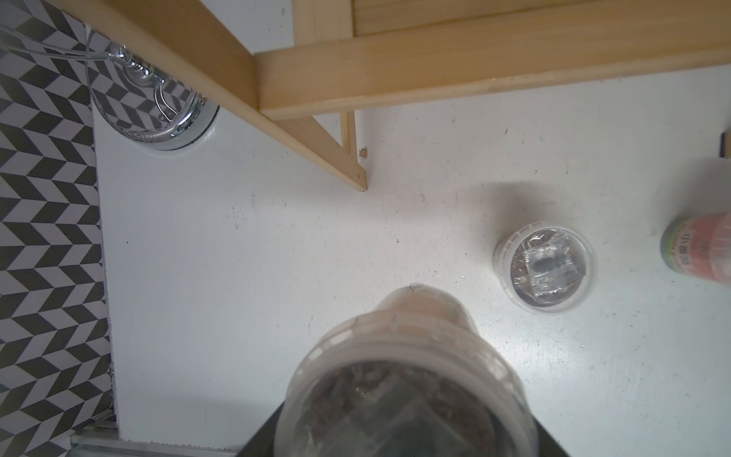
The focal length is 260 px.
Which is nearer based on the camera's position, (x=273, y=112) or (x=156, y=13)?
(x=156, y=13)

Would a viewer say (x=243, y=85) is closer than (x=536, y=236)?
Yes

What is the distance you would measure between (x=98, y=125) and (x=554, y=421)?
24.21 inches

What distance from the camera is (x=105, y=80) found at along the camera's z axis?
289mm

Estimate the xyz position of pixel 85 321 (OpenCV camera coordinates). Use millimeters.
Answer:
(-367, 88, 311)

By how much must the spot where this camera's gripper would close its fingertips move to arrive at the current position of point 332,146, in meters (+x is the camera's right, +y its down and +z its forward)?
(-0.038, -0.114, 0.084)

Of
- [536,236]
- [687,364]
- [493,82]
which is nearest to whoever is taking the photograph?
[493,82]

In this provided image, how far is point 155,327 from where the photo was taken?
1.051 ft

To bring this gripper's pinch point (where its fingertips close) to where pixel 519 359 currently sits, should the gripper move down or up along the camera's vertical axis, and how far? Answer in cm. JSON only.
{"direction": "down", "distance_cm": 6.1}

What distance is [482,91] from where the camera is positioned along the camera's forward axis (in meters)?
0.095

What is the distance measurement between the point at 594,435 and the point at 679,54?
32.3 centimetres

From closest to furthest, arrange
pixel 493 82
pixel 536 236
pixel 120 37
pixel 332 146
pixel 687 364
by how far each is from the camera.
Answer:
pixel 120 37 < pixel 493 82 < pixel 332 146 < pixel 536 236 < pixel 687 364

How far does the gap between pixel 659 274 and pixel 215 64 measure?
0.367 m

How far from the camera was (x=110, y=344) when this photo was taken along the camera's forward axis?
0.331 m

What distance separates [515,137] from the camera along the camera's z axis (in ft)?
0.831

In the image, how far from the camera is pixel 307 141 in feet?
0.460

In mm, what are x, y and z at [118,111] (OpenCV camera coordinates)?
(-304, -140, 290)

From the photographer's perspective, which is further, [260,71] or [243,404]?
[243,404]

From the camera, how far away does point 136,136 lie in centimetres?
29.0

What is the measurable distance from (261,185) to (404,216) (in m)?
0.166

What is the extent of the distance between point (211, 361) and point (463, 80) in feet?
1.241

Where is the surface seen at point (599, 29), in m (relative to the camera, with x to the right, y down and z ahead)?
(0.070, -0.066, 0.084)

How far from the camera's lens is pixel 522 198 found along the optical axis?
0.256 meters

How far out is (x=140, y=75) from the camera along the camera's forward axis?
0.280 metres

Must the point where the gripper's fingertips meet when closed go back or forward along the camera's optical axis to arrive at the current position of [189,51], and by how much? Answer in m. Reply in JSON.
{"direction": "back", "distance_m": 0.021}

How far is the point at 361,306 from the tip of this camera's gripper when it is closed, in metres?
0.190

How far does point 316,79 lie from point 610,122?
0.935ft
